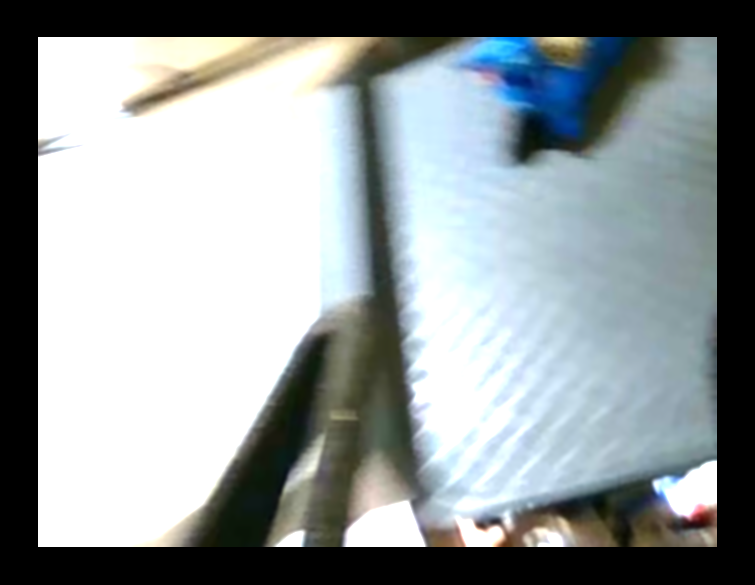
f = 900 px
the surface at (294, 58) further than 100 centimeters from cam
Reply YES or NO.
NO.

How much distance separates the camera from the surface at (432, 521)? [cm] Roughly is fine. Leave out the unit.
33

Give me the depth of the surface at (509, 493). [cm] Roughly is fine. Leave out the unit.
33

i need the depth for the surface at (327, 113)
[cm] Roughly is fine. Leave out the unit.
48

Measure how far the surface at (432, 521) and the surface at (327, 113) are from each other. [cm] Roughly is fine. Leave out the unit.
24

